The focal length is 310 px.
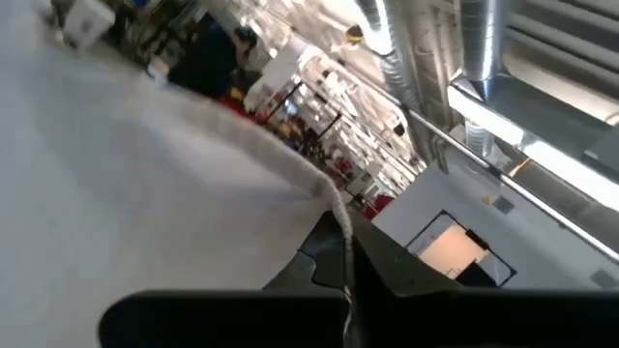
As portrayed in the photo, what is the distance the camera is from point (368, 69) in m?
3.908

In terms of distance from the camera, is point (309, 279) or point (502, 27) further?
point (502, 27)

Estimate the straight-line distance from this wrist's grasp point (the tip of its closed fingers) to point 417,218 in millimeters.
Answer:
4161

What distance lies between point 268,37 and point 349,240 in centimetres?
473.3

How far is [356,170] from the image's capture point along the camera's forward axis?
14.962 feet

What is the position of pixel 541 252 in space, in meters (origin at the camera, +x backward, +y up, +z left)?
(-3.320, -0.836, -2.476)

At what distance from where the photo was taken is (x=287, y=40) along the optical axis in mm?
4281

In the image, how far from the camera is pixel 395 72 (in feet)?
11.366

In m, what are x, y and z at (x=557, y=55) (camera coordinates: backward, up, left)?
(-2.267, 0.870, -1.811)

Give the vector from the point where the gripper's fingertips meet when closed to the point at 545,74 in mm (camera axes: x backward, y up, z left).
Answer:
(-2293, 791, -1811)

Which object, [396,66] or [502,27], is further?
[396,66]

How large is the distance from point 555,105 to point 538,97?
0.146 metres

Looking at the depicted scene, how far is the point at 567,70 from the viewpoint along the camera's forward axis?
2301 mm

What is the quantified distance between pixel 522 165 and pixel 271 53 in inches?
136.89

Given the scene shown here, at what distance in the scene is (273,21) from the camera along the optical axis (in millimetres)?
4345

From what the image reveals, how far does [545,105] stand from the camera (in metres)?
2.537

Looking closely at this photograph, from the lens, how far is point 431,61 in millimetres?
3166

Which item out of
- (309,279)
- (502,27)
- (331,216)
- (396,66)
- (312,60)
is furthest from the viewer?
(312,60)

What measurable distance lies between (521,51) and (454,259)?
87.76 inches

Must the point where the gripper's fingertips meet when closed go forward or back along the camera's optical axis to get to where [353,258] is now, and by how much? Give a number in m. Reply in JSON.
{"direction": "back", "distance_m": 0.029}

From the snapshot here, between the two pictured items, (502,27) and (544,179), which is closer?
(502,27)

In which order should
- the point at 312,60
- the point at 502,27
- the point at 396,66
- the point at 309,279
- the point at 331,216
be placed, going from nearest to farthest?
the point at 309,279
the point at 331,216
the point at 502,27
the point at 396,66
the point at 312,60

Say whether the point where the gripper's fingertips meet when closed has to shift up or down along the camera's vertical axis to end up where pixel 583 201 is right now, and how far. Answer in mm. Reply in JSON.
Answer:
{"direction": "down", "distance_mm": 257}

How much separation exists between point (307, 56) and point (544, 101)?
278.6cm

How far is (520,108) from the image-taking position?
8.517 ft

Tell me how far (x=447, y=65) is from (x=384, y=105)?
4.087ft

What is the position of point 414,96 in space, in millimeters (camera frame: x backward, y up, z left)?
(-3730, 936, -1248)
